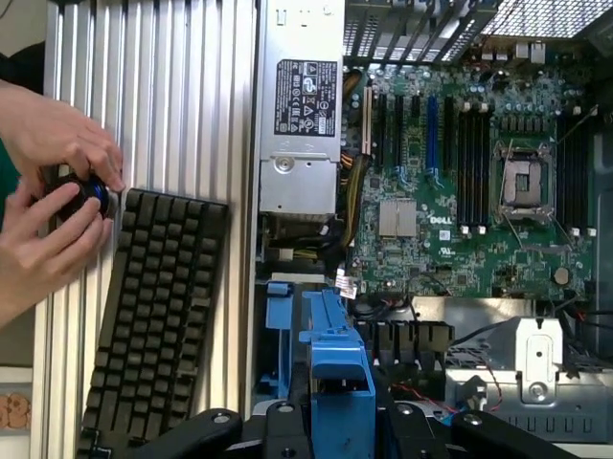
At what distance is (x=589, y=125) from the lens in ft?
1.52

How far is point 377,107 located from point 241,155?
18.0cm

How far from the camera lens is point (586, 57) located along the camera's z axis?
46.9 cm

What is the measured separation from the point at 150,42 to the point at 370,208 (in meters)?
0.35

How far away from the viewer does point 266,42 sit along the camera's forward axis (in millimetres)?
315

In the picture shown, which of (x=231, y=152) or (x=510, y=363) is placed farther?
(x=231, y=152)

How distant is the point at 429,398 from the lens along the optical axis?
0.38m

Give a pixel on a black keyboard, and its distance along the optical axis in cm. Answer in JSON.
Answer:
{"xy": [153, 316], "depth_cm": 44.9}

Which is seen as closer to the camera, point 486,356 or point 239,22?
point 486,356

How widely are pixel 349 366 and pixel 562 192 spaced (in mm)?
477

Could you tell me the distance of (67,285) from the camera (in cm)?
48.3

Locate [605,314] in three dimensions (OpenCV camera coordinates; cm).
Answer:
(34.4, 9.2, 42.7)

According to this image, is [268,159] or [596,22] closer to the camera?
[268,159]

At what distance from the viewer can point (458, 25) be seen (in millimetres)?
388

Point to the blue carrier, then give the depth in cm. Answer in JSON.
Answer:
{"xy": [337, 368], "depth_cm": 11.0}

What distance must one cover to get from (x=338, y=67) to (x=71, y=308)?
43.9 centimetres

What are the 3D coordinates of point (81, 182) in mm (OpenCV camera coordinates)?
(-265, -61, 443)

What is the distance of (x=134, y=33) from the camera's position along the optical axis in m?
0.48

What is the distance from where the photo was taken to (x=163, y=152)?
0.48 metres
